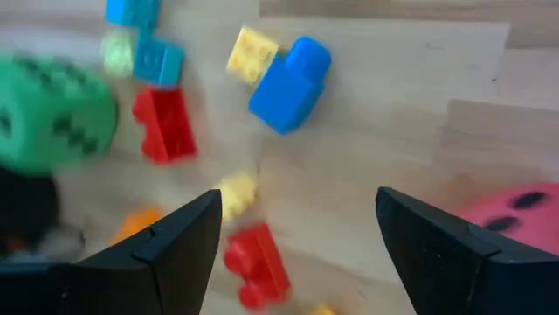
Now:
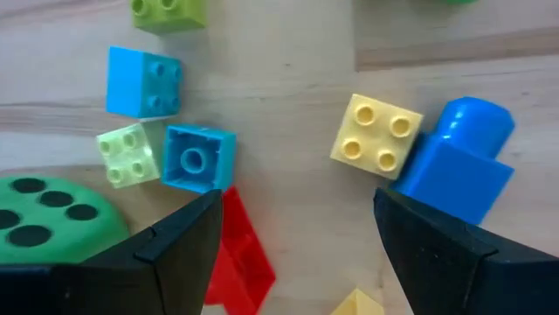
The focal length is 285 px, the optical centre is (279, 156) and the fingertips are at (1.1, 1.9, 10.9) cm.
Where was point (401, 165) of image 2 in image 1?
[260, 78]
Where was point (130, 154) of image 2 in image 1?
[118, 53]
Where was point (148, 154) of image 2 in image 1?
[128, 55]
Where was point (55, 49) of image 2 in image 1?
out of view
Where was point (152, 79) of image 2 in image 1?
[131, 2]
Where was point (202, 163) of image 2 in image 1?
[154, 66]
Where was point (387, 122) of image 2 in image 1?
[256, 48]
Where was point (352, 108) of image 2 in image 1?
[240, 36]
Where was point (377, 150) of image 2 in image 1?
[248, 66]
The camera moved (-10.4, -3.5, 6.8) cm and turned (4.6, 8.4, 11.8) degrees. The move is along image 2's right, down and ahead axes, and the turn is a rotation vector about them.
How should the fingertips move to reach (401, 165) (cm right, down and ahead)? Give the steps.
In image 1: (260, 78)
Lens distortion: small
With the camera's turn undone = (260, 78) rotated by (-4.6, -8.4, -11.8) degrees = (205, 110)
Disparity in x = 205 - 401 = -196 px
Pixels from centre = 205 - 279 = -74 px
Depth = (focal length * move right - pixels from centre * move ahead) / disparity = (285 * (-10.4) - (-74) * 6.8) / (-196) = (-2964 - (-503.2)) / (-196) = -2460.8 / (-196) = 12.6 cm
Right of the camera = (x - centre x) * depth / focal length = (401 - 279) * 12.6 / 285 = 5.4 cm
Down from the camera = (y - centre y) * depth / focal length = (165 - 156) * 12.6 / 285 = 0.4 cm
From the fingertips = (right, down, depth) - fingertips = (5.4, 0.4, 12.6) - (1.1, 1.9, 10.9) = (4.3, -1.5, 1.7) cm
If I closed now, would that point be between the fingertips? no
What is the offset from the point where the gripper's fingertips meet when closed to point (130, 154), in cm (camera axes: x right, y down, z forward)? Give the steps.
In image 1: (118, 53)
Lens distortion: small
With the camera's turn undone = (118, 53) rotated by (-4.6, -8.4, -11.8) degrees = (45, 111)
Disparity in x = 45 - 130 = -85 px
Pixels from centre = 45 - 279 = -234 px
Depth = (focal length * move right - pixels from centre * move ahead) / disparity = (285 * (-10.4) - (-234) * 6.8) / (-85) = (-2964 - (-1591.2)) / (-85) = -1372.8 / (-85) = 16.2 cm
Right of the camera = (x - centre x) * depth / focal length = (130 - 279) * 16.2 / 285 = -8.5 cm
Down from the camera = (y - centre y) * depth / focal length = (154 - 156) * 16.2 / 285 = -0.1 cm
From the fingertips = (right, down, depth) - fingertips = (-8.5, -0.1, 16.2) - (1.1, 1.9, 10.9) = (-9.6, -2.0, 5.3) cm
If I closed now, would that point be between the fingertips? no
